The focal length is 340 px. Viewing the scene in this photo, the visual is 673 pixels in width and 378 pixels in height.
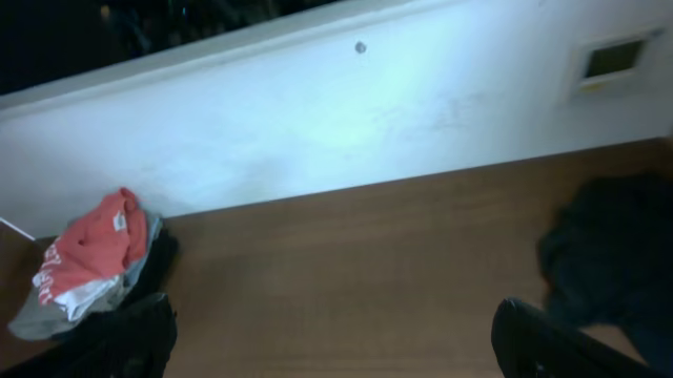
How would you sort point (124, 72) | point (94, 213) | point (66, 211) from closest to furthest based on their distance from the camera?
point (124, 72) → point (94, 213) → point (66, 211)

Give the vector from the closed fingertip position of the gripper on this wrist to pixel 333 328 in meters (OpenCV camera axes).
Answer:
(0.001, 0.215, 0.512)

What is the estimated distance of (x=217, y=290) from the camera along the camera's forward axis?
722mm

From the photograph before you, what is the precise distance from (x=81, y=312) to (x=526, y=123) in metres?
0.992

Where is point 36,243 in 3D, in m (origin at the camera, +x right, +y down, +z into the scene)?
(-0.875, 0.163, 0.994)

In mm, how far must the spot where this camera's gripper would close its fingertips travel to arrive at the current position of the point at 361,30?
543

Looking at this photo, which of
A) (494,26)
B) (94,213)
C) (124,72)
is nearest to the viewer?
(494,26)

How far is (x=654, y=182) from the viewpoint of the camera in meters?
0.635

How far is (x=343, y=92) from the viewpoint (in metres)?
0.638

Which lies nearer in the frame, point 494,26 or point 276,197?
point 494,26

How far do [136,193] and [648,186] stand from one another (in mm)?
1108

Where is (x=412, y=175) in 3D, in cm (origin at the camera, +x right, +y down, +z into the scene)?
(18.5, -2.8, 79.9)

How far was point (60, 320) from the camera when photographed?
0.713 m

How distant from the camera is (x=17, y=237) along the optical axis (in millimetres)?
967

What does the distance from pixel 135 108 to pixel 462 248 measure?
0.693m

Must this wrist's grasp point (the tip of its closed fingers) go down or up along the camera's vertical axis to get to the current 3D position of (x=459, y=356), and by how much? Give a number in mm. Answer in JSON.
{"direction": "down", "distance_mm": 228}

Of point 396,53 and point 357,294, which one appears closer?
point 396,53

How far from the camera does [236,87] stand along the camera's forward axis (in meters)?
0.632

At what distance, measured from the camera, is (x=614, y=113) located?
664 mm

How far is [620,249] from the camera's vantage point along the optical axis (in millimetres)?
560

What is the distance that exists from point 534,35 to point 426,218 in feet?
1.242

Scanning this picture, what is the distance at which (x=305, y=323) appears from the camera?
0.625m

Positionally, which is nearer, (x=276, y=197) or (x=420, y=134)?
(x=420, y=134)

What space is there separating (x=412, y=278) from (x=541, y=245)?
23.7 centimetres

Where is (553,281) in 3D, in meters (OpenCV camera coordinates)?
(0.359, 0.154, 0.552)

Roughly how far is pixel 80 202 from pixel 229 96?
56.0 cm

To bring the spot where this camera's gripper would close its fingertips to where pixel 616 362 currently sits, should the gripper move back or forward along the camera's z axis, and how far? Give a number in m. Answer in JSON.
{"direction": "back", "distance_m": 0.035}
